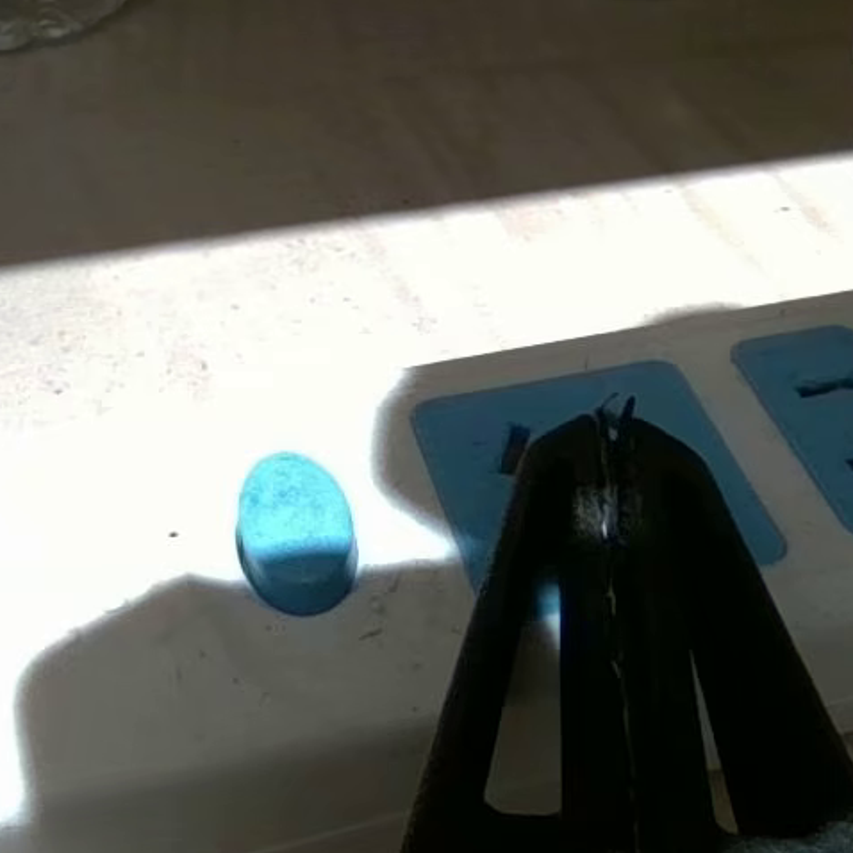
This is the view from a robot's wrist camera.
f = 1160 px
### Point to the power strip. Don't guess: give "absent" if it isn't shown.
384,671

